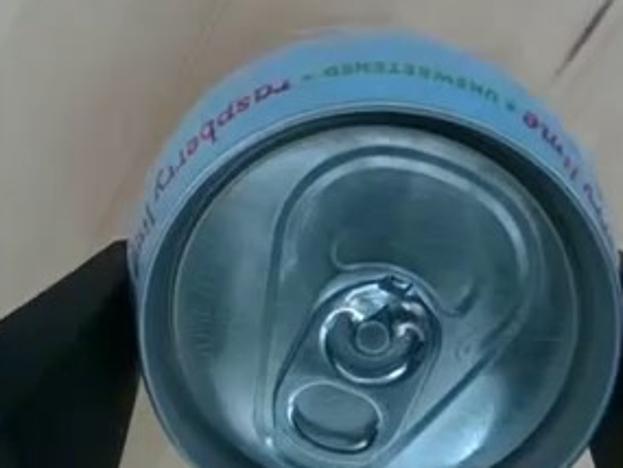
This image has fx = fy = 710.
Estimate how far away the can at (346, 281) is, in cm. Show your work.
Actual size: about 5.5 cm
Edges: (134, 286), (617, 276)
Size in the image = sqrt((617 - 134)^2 + (286 - 276)^2) = 483 px
Distance from the camera = focal length * actual size / size in the image = 710 * 5.5 / 483 = 8.1 cm
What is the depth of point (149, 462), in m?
0.21
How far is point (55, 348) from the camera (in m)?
0.07
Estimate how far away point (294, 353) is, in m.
0.08
